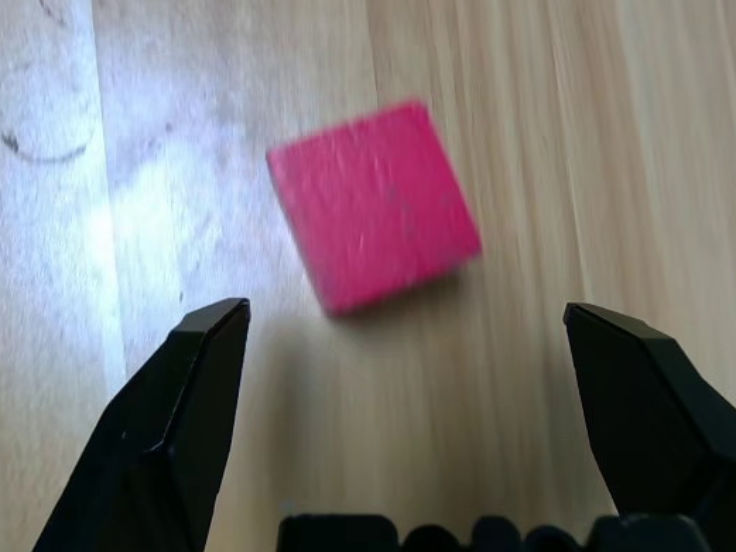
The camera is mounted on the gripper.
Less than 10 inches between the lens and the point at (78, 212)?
yes
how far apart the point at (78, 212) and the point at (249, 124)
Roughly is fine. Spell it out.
two inches
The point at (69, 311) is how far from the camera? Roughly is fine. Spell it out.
six inches
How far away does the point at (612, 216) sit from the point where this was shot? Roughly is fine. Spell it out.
seven inches
